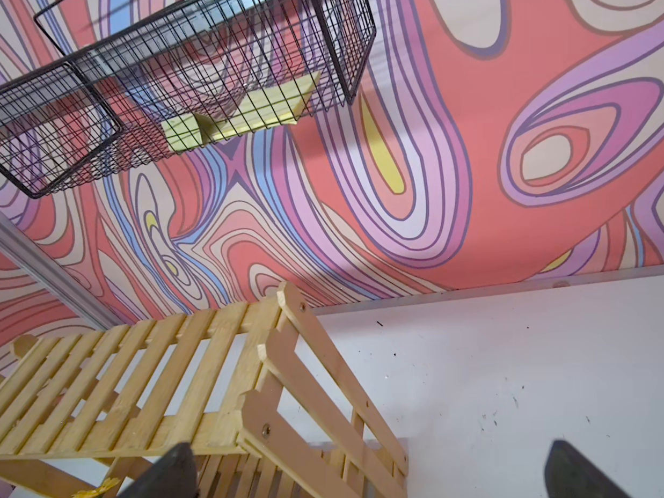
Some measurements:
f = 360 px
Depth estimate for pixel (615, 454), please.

About 0.334 metres.

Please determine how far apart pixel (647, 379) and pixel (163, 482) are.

They're about 0.493 metres apart.

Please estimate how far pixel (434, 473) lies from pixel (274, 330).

Looks like 0.300 metres.

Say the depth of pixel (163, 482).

Estimated at 0.078 metres.

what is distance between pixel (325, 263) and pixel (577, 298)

I get 0.402 metres.

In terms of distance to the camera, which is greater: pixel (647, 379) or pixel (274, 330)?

The farther one is pixel (647, 379).

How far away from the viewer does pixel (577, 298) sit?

I'd estimate 0.468 metres.

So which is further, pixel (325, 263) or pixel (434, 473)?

That would be pixel (325, 263).

